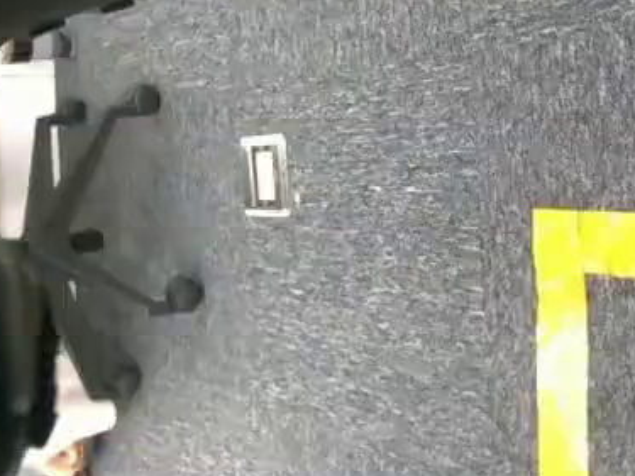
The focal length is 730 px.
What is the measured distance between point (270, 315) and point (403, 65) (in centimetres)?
39.8

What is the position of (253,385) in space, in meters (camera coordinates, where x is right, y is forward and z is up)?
(-0.081, 1.018, -0.195)

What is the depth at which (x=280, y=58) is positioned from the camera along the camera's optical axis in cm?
84.9

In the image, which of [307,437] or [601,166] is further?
[307,437]

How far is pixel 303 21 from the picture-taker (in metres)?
0.804

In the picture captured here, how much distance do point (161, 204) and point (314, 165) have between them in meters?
0.366

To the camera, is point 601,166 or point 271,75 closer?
point 601,166

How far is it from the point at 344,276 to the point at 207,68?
0.349 meters

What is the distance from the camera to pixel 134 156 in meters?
1.167

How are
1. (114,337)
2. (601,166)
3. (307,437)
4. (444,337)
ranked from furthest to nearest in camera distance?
1. (114,337)
2. (307,437)
3. (444,337)
4. (601,166)

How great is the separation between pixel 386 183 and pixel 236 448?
50.9 cm

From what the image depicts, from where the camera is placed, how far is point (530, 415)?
2.147ft

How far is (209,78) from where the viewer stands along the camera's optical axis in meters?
0.972

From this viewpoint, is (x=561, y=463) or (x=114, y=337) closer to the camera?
(x=561, y=463)

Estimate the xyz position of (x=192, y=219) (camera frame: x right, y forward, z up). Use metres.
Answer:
(-0.171, 1.068, 0.029)

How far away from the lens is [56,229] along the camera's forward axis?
1.152 meters

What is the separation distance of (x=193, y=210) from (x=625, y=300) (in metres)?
0.659

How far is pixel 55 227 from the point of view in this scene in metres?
1.150

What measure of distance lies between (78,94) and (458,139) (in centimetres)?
82.1

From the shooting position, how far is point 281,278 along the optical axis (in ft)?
3.024

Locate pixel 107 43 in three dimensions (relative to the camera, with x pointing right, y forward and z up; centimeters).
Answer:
(-32.2, 117.1, 30.6)

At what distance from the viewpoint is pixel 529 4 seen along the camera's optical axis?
575 millimetres

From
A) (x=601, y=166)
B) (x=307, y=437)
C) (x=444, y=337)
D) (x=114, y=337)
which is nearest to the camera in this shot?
(x=601, y=166)
